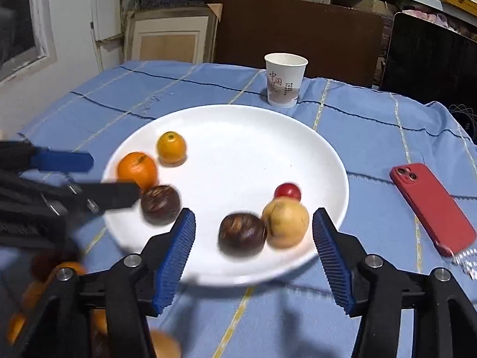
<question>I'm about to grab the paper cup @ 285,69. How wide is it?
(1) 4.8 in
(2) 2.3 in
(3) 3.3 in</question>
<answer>(2) 2.3 in</answer>
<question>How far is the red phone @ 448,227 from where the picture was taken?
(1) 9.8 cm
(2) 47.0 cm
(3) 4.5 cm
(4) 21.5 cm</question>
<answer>(4) 21.5 cm</answer>
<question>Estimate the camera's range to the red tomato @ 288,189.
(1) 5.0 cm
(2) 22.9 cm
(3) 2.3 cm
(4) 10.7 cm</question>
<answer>(2) 22.9 cm</answer>
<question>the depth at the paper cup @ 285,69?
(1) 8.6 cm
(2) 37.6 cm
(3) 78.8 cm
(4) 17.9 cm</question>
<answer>(2) 37.6 cm</answer>
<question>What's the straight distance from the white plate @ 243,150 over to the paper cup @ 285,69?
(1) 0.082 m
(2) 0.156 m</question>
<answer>(2) 0.156 m</answer>
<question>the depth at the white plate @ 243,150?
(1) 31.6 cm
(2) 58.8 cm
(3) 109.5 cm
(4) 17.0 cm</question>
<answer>(1) 31.6 cm</answer>
